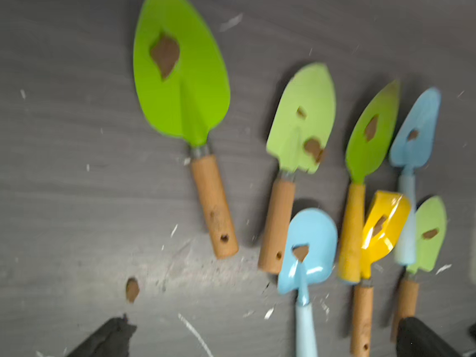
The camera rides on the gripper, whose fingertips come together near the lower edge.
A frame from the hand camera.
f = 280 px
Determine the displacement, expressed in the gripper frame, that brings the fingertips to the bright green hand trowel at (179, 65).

left by 2.4 inches, then up by 2.5 inches, then forward by 6.5 inches

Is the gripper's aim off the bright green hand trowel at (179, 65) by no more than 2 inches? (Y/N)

N

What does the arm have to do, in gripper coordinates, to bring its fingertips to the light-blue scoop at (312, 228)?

right by 2.3 inches, then down by 3.5 inches, then forward by 7.0 inches

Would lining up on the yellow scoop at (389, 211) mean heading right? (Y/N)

Y

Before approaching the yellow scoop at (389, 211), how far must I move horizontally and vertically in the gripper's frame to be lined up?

right by 6.2 inches, then down by 3.8 inches

